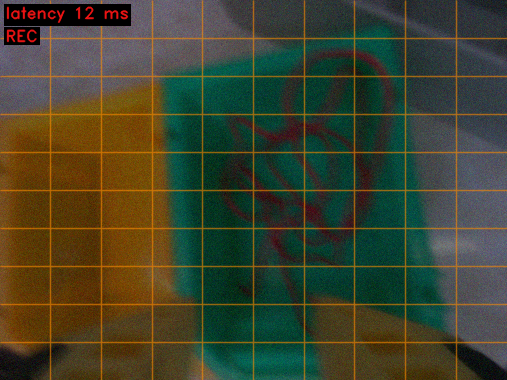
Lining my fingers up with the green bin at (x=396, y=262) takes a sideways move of 7.3 centimeters to the right.
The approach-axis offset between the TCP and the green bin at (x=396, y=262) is 5.9 centimeters.
